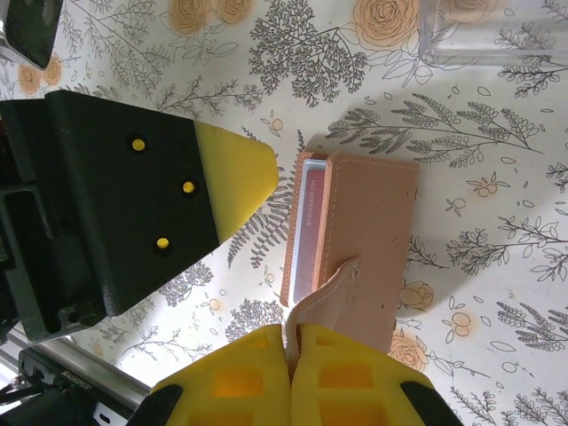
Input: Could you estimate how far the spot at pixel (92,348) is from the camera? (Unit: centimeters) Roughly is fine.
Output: 35 cm.
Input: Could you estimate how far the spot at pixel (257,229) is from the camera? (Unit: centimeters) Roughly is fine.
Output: 24 cm.
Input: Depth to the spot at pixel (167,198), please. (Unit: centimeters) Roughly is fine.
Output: 9 cm.
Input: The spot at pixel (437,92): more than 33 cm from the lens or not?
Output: No.
